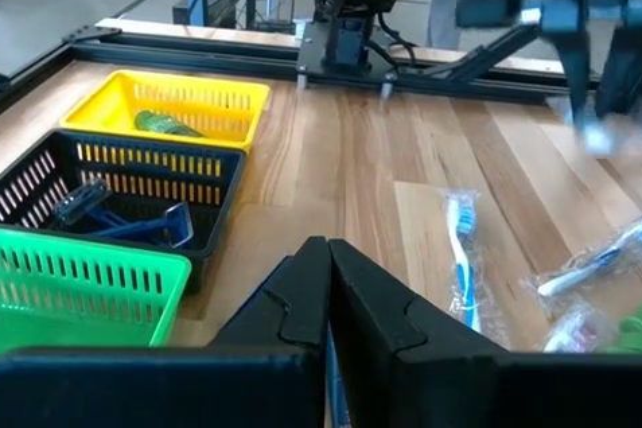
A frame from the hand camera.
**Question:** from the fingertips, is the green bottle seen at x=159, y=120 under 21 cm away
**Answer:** Nope.

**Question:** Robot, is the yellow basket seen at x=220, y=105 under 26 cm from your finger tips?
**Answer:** Nope.

